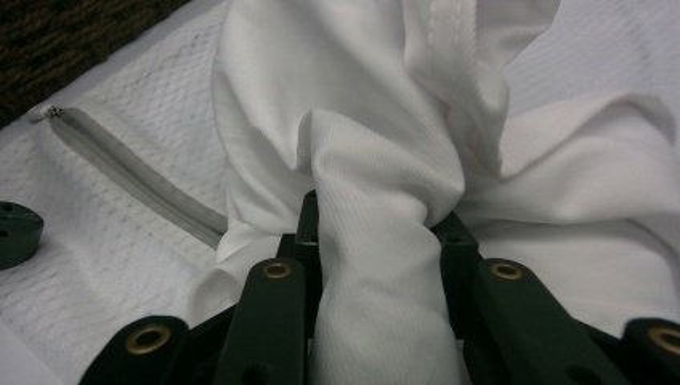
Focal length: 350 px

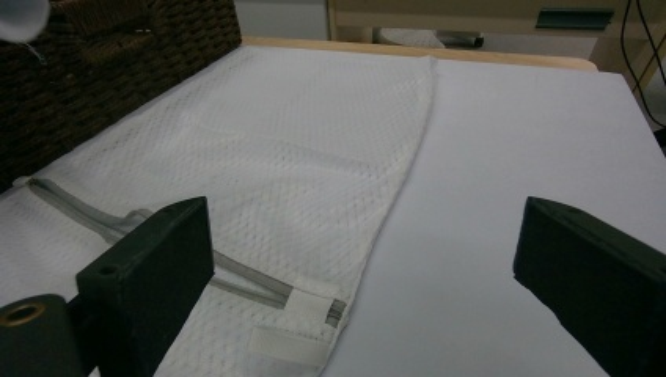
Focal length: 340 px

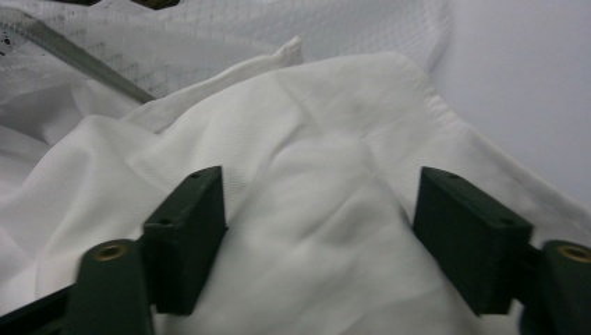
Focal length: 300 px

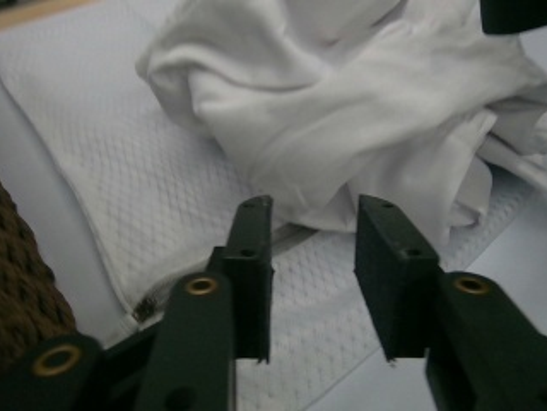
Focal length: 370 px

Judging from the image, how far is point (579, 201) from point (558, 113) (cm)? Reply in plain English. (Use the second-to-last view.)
Close to 7 cm.
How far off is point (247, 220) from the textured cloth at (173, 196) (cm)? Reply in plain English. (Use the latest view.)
Close to 14 cm.
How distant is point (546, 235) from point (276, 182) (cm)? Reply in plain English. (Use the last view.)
roughly 16 cm
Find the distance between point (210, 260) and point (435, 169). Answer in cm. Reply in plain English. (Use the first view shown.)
Roughly 10 cm in a straight line.
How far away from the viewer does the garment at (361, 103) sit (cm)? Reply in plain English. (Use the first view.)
Approximately 9 cm.
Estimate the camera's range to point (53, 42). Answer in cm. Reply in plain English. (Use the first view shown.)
19 cm.
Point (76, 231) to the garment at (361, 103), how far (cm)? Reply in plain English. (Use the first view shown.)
My estimate is 14 cm.
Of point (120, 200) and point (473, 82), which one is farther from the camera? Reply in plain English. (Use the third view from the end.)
Point (473, 82), by depth.
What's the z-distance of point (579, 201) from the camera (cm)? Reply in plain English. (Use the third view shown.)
About 12 cm from the camera.
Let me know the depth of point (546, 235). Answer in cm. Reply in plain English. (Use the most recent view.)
Estimated at 21 cm.
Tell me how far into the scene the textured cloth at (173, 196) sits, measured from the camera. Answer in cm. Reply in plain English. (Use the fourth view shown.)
23 cm.
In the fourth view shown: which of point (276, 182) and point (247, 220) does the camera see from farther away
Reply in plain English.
Point (276, 182) is farther.
